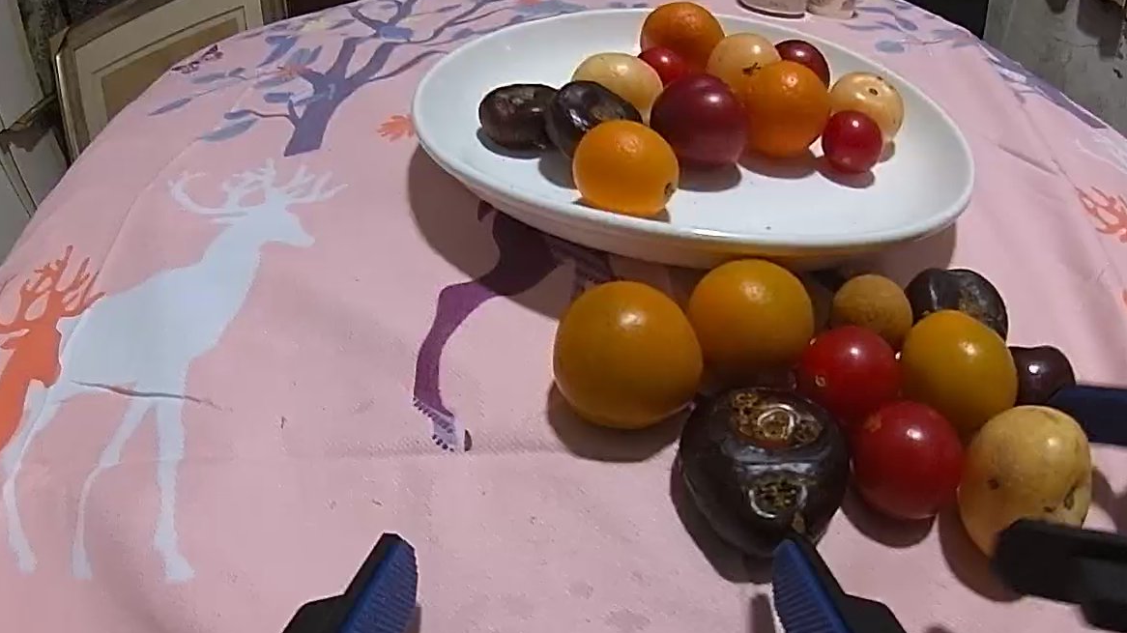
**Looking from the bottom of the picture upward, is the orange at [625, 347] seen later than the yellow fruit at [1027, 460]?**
yes

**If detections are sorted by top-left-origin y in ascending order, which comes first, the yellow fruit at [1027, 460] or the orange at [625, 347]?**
the orange

